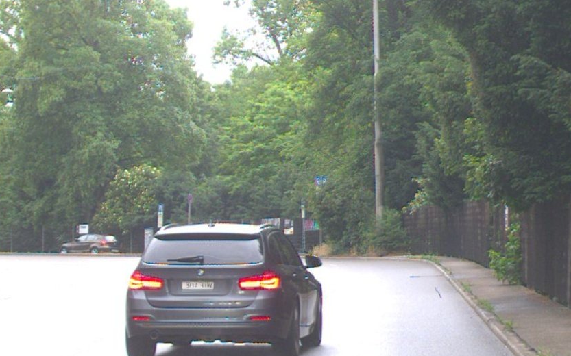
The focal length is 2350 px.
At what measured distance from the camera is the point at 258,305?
2341cm

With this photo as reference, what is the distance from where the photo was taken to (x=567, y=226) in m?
38.9

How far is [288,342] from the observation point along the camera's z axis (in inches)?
939

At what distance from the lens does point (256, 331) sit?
23.4 metres

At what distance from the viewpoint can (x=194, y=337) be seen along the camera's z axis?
24004mm

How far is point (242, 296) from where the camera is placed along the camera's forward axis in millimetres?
23467

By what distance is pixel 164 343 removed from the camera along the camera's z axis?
24502mm

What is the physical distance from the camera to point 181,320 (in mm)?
23355
